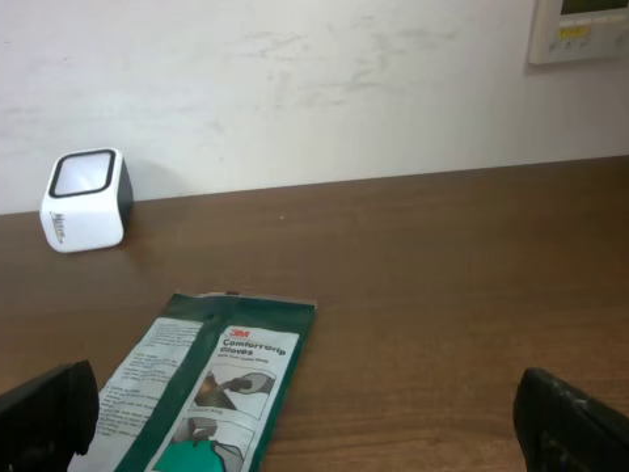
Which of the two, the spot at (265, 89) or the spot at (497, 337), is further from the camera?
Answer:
the spot at (265, 89)
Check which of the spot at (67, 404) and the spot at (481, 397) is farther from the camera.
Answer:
the spot at (481, 397)
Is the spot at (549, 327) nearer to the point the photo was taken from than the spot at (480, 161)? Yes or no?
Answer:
yes
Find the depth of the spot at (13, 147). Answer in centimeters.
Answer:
57.6 cm
